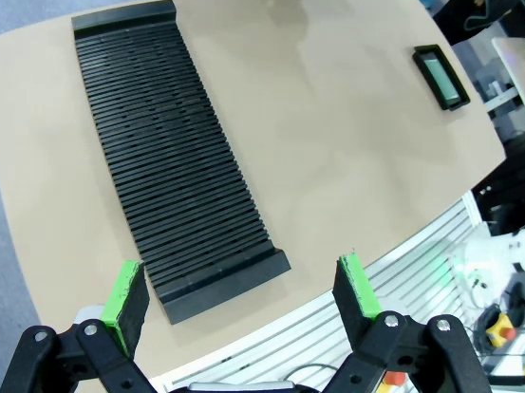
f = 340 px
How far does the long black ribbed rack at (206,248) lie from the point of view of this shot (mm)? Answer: 451 millimetres
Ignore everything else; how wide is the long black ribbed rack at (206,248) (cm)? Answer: 17.3 centimetres
